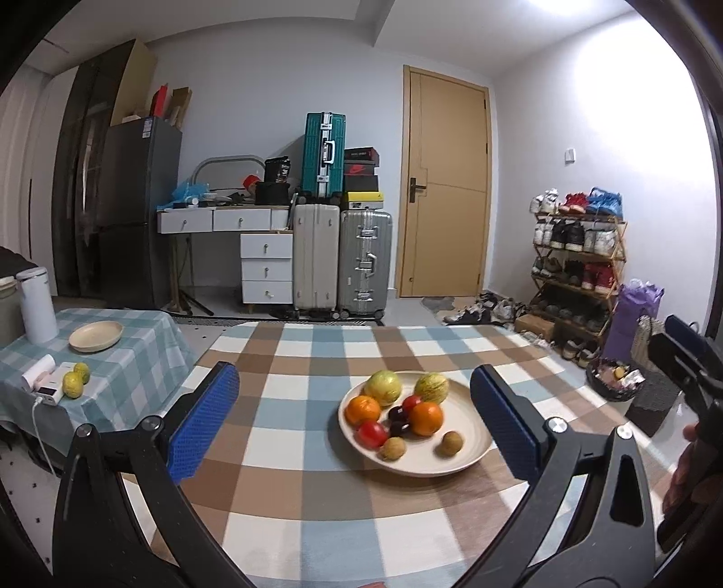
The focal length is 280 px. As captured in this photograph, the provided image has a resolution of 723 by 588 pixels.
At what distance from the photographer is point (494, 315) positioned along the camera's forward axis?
2.067 metres

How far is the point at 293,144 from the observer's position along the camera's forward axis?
209.0 centimetres

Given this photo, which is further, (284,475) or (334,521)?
(284,475)

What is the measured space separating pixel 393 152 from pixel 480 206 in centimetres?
104.2

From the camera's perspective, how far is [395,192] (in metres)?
2.354

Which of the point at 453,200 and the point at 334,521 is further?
the point at 453,200

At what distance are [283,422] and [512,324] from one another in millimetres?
1924

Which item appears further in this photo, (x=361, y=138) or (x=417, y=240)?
(x=417, y=240)

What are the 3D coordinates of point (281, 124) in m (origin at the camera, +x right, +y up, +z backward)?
(-0.610, 1.341, -2.026)

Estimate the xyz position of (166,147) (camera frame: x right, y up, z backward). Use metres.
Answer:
(-1.460, 1.059, -1.619)

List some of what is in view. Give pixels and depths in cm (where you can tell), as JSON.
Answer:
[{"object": "white flask", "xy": [37, 305]}, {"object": "checked tablecloth", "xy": [316, 493], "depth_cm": 21.2}, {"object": "green checked cloth", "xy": [135, 362], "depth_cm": 55.3}, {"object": "empty small plate", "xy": [96, 336]}, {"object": "red tomato-like fruit", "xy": [373, 433], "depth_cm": 27.6}]

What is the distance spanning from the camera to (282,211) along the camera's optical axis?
1.772 meters

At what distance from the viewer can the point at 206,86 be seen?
5.851 ft

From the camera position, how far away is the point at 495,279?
261.7 cm

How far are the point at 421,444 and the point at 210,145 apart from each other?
2.514 m

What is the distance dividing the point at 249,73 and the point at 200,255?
5.571 ft

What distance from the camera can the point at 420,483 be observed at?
0.747 feet

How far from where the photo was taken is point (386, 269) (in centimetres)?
193.2
